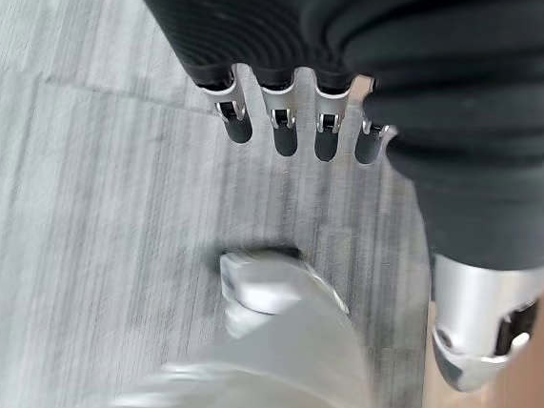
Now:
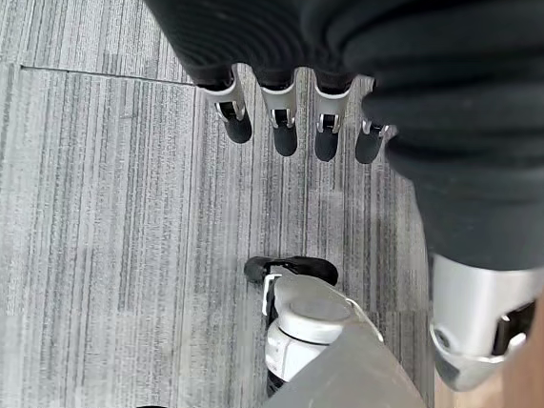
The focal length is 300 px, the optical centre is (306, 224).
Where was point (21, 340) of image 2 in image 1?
[24, 355]
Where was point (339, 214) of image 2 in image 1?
[345, 249]
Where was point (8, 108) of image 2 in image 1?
[29, 119]
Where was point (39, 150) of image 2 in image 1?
[59, 165]
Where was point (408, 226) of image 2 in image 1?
[407, 264]
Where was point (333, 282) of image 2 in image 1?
hidden
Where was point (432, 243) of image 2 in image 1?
on the gripper
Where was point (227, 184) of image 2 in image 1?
[242, 212]
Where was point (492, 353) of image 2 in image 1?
on the gripper
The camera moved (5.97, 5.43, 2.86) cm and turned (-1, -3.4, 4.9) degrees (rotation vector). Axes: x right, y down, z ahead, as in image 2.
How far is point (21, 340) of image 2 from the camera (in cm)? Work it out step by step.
In image 1: (24, 355)
Lens distortion: small
Corrected for the turn = (24, 355) rotated by (1, 3.4, -4.9) degrees = (69, 364)
Parallax in x = 69 − 21 = 48 px
Pixels from centre = 69 − 306 = -237 px
Depth = (focal length × move right − pixels from centre × move ahead) ÷ parallax = (300 × 5.97 − (-237) × 2.86) ÷ 48 = (1791 − (-677.82)) ÷ 48 = 2468.82 ÷ 48 = 51.4 cm
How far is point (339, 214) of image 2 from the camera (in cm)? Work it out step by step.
In image 1: (345, 249)
Lens distortion: small
Corrected for the turn = (345, 249) rotated by (1, 3.4, -4.9) degrees = (365, 240)
Parallax in x = 365 − 339 = 26 px
Pixels from centre = 365 − 306 = 59 px
Depth = (focal length × move right − pixels from centre × move ahead) ÷ parallax = (300 × 5.97 − 59 × 2.86) ÷ 26 = (1791 − 168.74) ÷ 26 = 1622.26 ÷ 26 = 62.4 cm
